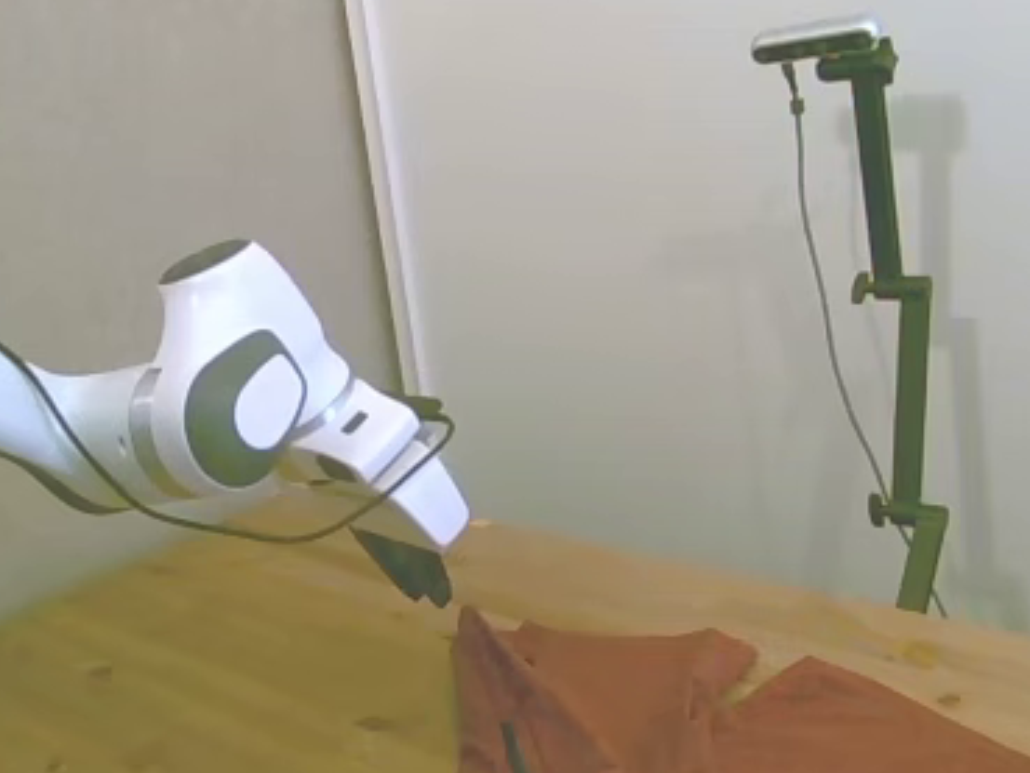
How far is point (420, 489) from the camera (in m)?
0.784
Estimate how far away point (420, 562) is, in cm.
88.2
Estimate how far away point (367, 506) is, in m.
0.837
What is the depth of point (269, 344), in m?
0.729
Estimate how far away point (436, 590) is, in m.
0.904
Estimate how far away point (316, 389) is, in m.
0.787
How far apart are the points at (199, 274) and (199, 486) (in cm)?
14.0
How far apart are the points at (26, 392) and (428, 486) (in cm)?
27.4
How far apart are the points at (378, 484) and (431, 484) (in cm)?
3.9
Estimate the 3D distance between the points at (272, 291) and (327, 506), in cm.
21.2
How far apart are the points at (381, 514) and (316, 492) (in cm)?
8.1
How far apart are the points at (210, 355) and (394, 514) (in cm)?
19.1
